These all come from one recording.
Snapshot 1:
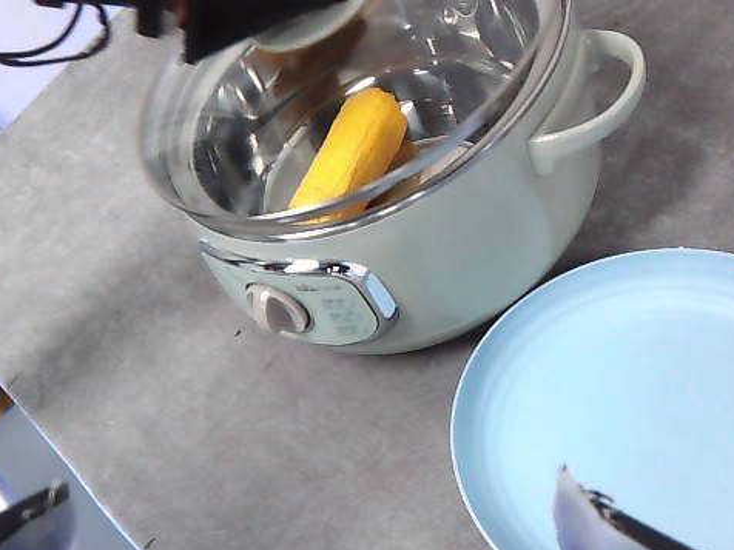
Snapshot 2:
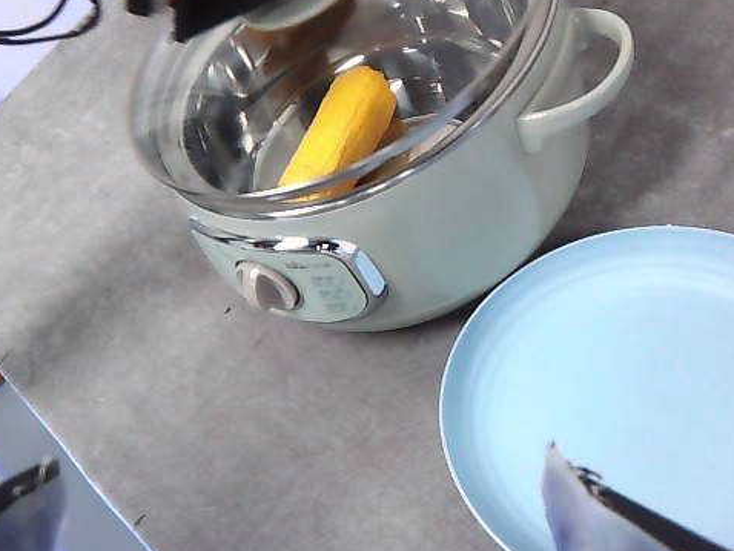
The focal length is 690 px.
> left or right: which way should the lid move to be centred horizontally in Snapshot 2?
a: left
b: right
b
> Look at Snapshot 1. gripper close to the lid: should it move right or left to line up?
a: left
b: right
a
